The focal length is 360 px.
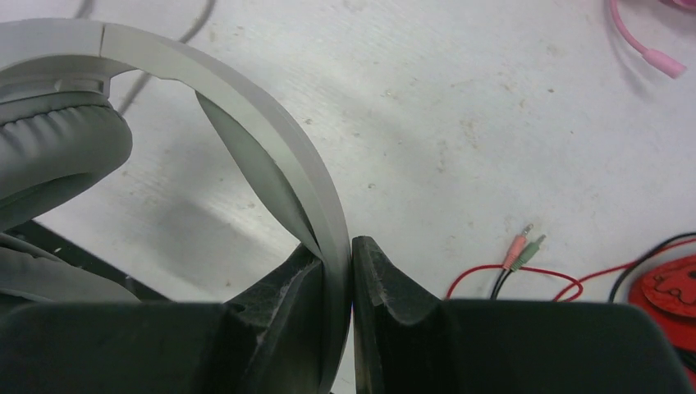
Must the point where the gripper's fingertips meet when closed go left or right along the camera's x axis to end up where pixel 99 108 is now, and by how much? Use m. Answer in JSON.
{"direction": "left", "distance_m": 0.087}

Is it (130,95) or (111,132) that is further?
(130,95)

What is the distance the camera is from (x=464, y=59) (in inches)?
12.38

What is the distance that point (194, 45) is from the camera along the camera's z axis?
298mm

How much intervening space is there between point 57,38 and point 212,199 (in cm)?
21.6

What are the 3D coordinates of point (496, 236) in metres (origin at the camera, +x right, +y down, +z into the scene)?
(0.138, 0.037, 0.324)

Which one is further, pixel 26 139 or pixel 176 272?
pixel 176 272

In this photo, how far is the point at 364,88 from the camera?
1.016 feet

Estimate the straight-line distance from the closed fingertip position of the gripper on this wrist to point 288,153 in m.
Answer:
0.057

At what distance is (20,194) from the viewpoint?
0.381 feet

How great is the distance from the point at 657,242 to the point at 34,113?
1.513 feet

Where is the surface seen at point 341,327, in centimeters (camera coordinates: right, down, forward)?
(-0.1, 4.1, 11.1)

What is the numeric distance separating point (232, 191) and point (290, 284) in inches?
9.24

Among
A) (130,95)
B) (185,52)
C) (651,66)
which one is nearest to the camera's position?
(185,52)

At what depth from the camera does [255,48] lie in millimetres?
302

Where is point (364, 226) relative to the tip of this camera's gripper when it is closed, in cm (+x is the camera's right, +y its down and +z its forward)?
(1.9, 0.9, 16.6)

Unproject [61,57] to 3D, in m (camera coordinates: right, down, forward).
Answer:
(-0.081, -0.039, 0.100)

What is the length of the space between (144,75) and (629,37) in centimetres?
41.5

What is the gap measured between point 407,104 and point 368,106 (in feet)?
0.115

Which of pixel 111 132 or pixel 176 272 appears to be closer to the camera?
pixel 111 132

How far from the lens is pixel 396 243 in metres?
0.318

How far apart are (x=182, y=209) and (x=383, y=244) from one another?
177mm

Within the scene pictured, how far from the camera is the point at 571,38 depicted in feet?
1.050

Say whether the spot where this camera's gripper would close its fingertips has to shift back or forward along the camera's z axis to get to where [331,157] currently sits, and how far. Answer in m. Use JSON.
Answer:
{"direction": "forward", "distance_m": 0.161}

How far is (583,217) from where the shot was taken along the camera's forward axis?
0.329 m

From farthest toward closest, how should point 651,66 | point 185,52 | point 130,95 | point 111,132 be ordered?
point 651,66
point 130,95
point 111,132
point 185,52

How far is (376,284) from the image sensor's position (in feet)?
0.290
